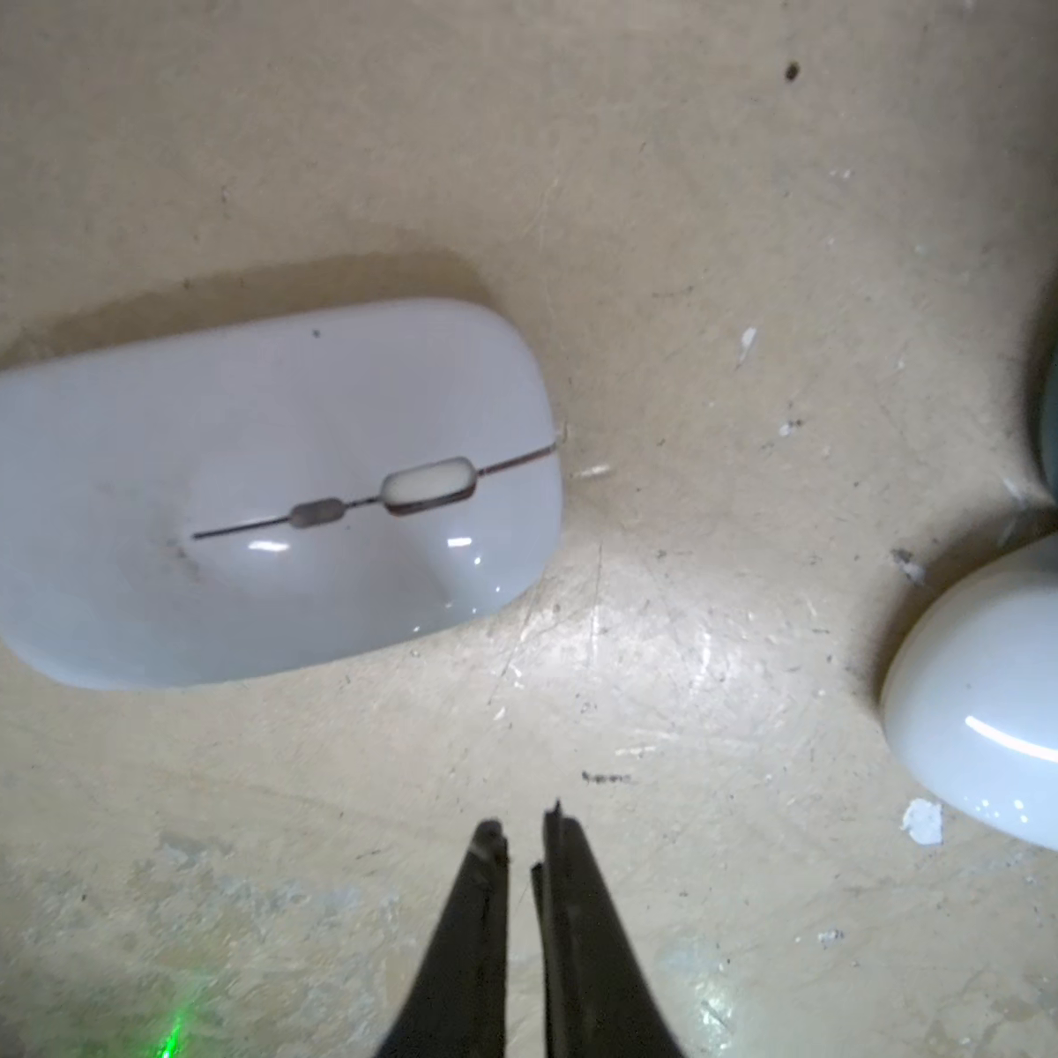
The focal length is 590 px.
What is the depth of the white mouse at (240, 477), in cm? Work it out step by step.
Actual size ≈ 5.6 cm
Edge pixels: (215, 330), (275, 671)
Size in pixels = √((275 - 215)² + (671 - 330)²) = 346 px
Depth = focal length · actual size / size in pixels = 590 · 5.6 / 346 = 9.5 cm
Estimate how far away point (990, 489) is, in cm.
13.3
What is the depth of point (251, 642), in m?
0.10
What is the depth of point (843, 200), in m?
0.11
